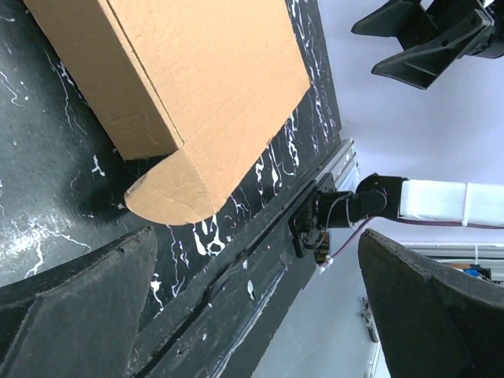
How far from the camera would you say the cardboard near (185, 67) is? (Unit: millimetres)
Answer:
241 millimetres
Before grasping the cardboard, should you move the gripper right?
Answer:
no
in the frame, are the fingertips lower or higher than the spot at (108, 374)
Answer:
higher
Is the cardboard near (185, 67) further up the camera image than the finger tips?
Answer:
yes
